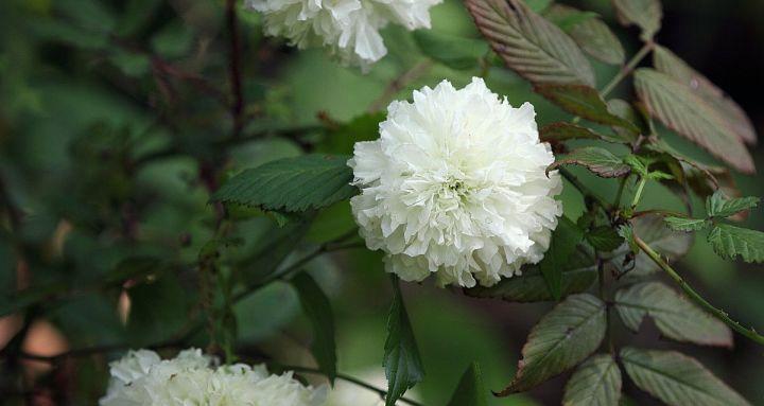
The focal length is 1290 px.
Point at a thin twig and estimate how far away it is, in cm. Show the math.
Location: (584, 188)
Edges: (558, 168), (609, 209)
Span in the image = sqrt((609 - 558)^2 + (209 - 168)^2) = 65 px
True span ≈ 1.7 cm
Depth = focal length * true span / span in the image = 1290 * 1.7 / 65 = 33.7 cm
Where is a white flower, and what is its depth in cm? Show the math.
Location: (456, 188)
Edges: (348, 162), (560, 213)
Span in the image = sqrt((560 - 348)^2 + (213 - 162)^2) = 218 px
True span ≈ 5.2 cm
Depth = focal length * true span / span in the image = 1290 * 5.2 / 218 = 30.8 cm
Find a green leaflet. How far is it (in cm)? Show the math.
Location: (291, 183)
Edges: (212, 195), (352, 176)
Span in the image = sqrt((352 - 212)^2 + (195 - 176)^2) = 141 px
True span ≈ 3.6 cm
Depth = focal length * true span / span in the image = 1290 * 3.6 / 141 = 32.9 cm
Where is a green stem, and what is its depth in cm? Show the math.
Location: (627, 68)
Edges: (602, 95), (653, 42)
Span in the image = sqrt((653 - 602)^2 + (95 - 42)^2) = 74 px
True span ≈ 2.1 cm
Depth = focal length * true span / span in the image = 1290 * 2.1 / 74 = 36.6 cm
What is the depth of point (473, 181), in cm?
30.7
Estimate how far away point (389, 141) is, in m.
0.304
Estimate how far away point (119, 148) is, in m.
0.487
